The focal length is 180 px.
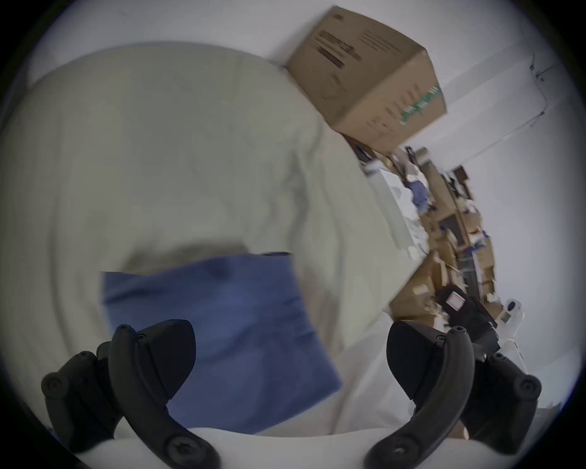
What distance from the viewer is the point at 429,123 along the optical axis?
0.653m

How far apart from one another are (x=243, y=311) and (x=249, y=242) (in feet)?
0.326

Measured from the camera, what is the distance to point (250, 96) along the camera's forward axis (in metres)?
0.398

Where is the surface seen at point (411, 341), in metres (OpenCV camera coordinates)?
(0.053, 0.048, 0.059)

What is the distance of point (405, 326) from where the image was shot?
67 millimetres

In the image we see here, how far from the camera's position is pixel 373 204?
531mm

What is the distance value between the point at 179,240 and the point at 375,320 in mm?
408

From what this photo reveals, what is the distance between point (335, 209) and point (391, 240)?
0.258 meters

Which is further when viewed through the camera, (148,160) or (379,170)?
(379,170)

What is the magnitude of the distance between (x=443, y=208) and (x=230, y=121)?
152.5 centimetres

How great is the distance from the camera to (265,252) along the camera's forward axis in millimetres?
262

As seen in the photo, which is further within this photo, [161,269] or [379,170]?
[379,170]

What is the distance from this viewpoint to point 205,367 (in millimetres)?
153

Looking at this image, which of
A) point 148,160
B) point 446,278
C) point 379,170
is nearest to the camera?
point 148,160

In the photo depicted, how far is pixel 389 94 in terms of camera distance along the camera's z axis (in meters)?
0.455

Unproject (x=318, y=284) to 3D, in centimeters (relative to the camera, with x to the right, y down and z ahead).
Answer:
(4.4, 8.6, 29.6)

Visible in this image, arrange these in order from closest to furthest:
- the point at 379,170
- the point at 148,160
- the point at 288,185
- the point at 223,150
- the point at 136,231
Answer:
the point at 136,231
the point at 148,160
the point at 223,150
the point at 288,185
the point at 379,170

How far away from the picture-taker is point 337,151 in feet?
1.749

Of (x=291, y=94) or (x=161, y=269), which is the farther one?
(x=291, y=94)

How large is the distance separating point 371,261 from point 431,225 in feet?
3.407

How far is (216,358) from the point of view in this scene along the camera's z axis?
164mm

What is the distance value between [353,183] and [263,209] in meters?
0.337

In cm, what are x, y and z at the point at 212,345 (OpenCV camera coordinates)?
(-9.4, 13.0, 16.9)
